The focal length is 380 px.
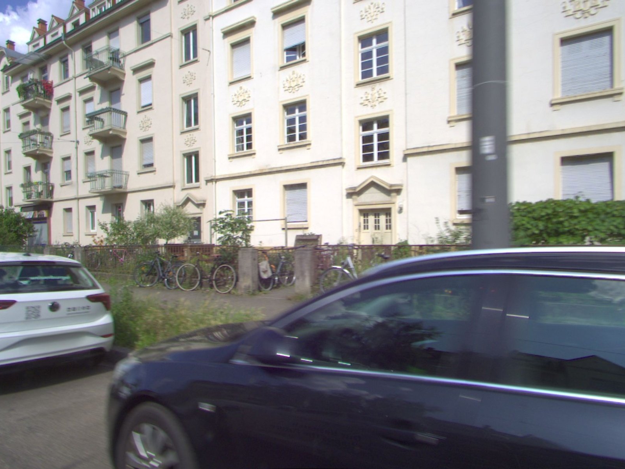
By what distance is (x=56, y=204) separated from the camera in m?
26.3

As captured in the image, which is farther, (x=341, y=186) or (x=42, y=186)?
(x=42, y=186)

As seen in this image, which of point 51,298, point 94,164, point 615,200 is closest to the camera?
point 51,298

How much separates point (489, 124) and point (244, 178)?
14742 mm

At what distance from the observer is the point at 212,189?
60.2 ft

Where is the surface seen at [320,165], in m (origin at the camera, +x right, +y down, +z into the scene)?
(0.31, -2.57, 15.05)

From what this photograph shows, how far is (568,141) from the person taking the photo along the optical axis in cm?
1087

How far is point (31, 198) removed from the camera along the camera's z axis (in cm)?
2605

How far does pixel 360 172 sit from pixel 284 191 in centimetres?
350

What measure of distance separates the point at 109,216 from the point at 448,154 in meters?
19.5

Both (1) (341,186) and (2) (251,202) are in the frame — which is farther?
(2) (251,202)

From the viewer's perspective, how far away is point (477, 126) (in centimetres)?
336

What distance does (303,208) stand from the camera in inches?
621

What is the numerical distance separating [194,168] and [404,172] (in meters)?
10.9

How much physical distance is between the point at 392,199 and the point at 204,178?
9501mm

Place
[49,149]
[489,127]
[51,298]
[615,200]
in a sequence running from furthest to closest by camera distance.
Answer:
[49,149] > [615,200] > [51,298] > [489,127]

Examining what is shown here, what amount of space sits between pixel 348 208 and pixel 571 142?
715 centimetres

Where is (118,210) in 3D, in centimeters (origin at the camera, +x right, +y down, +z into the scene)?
(-1164, -141, 2298)

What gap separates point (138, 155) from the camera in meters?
21.3

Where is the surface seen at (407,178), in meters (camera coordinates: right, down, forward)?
(3.29, -1.88, 13.39)

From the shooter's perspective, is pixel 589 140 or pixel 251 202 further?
pixel 251 202

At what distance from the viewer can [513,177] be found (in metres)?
3.30

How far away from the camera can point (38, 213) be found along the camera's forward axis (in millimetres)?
26708
